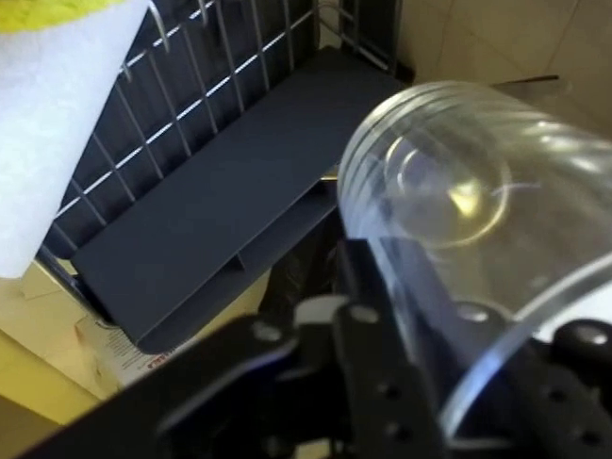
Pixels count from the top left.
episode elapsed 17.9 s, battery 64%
Please compute the straight-line distance between the dishrack at pixel (x=180, y=121) and the spot at (x=497, y=307). A rough figure will do.
Answer: roughly 45 cm
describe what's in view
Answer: A black gripper is at a clear, ridged cup, with a wire rack and a dark tray-like holder behind it and a white piece of material with a yellow edge at upper left.
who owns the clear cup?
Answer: Can't tell who owns it from the photo.
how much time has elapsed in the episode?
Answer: 17.9 s have elapsed.
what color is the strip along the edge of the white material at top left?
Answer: It's yellow.
